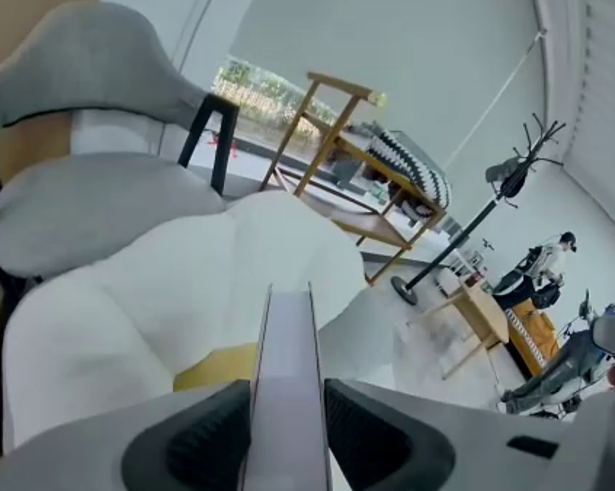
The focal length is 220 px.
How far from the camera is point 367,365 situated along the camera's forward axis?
0.573 m

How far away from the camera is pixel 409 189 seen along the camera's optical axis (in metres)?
0.701

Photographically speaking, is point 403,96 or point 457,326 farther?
point 457,326

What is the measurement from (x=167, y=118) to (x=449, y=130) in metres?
1.719

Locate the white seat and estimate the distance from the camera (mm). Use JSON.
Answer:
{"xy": [170, 288], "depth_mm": 303}

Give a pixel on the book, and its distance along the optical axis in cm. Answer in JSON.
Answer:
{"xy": [285, 376], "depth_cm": 9.5}

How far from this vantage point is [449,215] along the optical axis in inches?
96.44

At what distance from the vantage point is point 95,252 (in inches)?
8.90

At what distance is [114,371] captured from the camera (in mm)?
198

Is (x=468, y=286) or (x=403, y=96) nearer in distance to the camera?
(x=403, y=96)

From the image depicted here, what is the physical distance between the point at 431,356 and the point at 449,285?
4.899 feet

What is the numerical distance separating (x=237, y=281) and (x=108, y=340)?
0.842ft

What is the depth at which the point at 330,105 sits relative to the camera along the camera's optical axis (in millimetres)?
943

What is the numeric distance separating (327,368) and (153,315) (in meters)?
0.453

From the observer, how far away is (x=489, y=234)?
312.3 cm

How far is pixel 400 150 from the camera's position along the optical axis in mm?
672

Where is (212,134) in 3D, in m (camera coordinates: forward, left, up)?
(0.836, 0.381, 0.476)

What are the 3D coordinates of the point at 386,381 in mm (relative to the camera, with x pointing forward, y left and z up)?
(591, -254, -414)

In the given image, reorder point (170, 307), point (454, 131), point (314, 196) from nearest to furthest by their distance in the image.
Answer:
point (170, 307) → point (314, 196) → point (454, 131)

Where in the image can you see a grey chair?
(82, 204)
